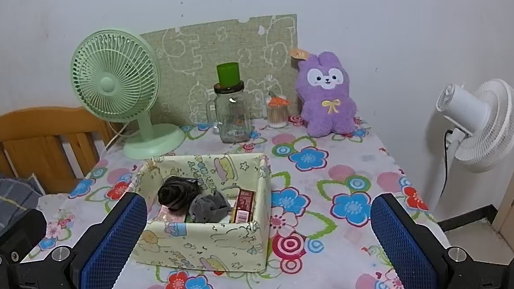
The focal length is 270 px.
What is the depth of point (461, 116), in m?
0.596
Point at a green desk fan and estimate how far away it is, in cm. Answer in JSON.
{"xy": [113, 67], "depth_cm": 49.4}
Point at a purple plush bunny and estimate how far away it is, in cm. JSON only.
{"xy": [322, 81], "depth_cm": 64.2}
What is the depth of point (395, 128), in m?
0.801
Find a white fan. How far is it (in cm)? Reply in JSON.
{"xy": [488, 116], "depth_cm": 56.0}
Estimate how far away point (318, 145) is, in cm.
60.1
